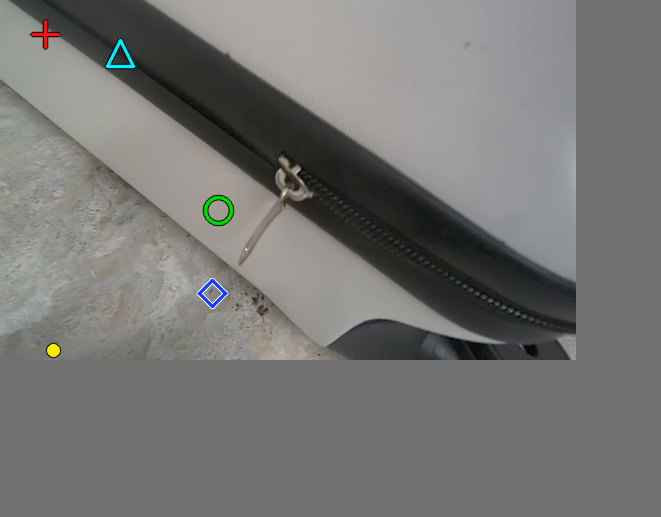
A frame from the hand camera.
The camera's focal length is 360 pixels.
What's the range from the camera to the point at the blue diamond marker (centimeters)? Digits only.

19.1

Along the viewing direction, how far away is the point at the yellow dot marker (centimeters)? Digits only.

15.1

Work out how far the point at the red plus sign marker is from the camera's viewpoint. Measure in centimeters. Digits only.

15.5

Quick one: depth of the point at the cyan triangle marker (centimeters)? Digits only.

12.0

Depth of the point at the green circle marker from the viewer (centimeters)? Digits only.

16.1

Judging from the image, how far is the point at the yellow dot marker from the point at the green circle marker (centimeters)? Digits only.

9.2

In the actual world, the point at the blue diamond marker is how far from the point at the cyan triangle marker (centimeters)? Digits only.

12.2

